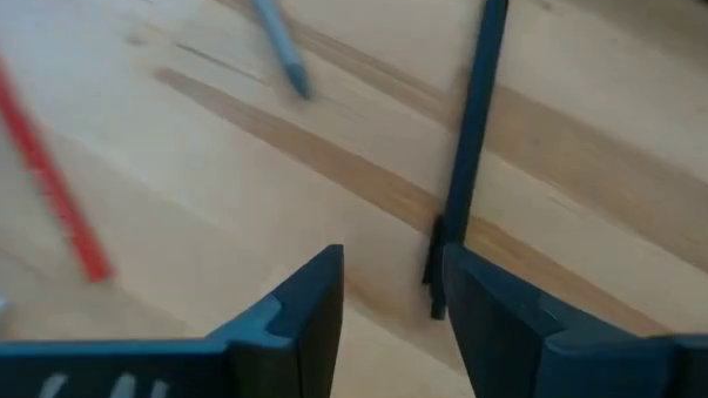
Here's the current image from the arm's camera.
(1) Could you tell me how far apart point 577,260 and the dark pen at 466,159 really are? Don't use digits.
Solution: six centimetres
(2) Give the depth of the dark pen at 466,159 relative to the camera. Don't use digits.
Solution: sixteen centimetres
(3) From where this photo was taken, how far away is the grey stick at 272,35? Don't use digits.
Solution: seventeen centimetres
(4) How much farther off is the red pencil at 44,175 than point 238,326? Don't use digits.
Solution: eleven centimetres
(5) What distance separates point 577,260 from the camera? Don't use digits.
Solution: sixteen centimetres
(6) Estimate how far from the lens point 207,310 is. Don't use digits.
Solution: seventeen centimetres
